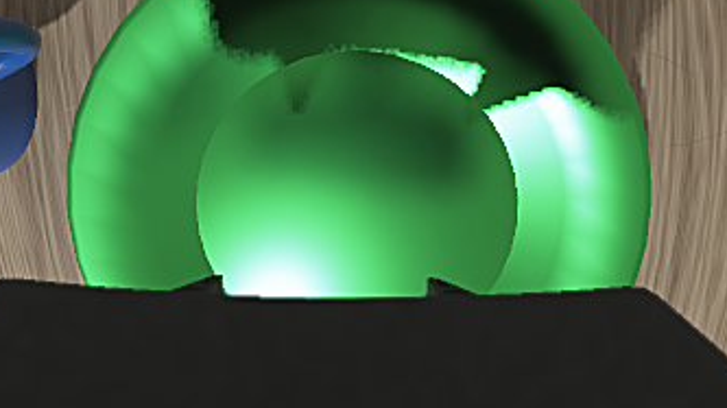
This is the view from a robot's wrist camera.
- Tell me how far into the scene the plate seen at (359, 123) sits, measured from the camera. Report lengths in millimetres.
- Estimated at 187 mm.
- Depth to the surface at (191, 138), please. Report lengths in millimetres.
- 187 mm.
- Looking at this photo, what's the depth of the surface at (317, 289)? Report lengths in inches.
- It's about 8.1 in away.
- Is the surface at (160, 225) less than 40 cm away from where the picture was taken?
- yes
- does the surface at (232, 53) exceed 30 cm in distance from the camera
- no
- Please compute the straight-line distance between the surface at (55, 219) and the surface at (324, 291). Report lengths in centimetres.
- About 11.6 cm apart.
